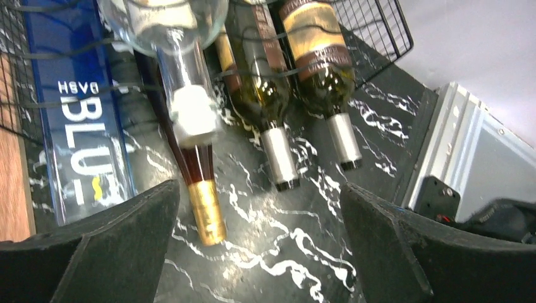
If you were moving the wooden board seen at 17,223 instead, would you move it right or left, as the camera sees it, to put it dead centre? right
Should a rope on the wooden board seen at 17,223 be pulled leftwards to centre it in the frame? no
